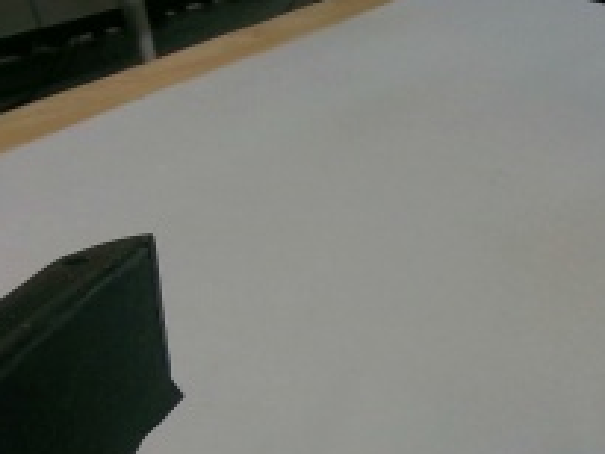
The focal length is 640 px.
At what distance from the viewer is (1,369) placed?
6.8 cm

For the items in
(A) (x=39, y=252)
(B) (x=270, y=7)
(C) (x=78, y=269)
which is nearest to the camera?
(C) (x=78, y=269)

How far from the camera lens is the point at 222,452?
0.777 feet

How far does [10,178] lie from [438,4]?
1.295ft

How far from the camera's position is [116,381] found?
0.085m

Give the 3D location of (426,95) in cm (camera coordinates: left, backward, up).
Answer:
(-8.8, -44.7, 9.3)

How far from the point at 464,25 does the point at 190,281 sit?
368 millimetres

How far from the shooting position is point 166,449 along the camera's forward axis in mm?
241

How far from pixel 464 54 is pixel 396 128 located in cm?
13.3

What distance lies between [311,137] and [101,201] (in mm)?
128

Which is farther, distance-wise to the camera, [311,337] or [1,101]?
[1,101]

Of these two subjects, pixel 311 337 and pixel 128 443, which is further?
pixel 311 337

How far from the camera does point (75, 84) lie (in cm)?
198.2

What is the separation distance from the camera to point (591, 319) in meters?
0.266

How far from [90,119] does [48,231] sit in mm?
118

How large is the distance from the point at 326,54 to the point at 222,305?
0.281 m

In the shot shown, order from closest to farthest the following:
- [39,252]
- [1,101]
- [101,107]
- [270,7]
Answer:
[39,252] < [101,107] < [1,101] < [270,7]

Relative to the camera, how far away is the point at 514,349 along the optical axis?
0.258 meters

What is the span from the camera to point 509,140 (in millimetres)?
391

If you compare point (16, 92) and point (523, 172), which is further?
point (16, 92)

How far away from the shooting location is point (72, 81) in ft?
6.550

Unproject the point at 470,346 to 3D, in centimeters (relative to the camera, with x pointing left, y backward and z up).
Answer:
(-7.1, -26.3, -5.1)

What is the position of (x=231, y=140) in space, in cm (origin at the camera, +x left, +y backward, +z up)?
(4.2, -41.5, 5.4)
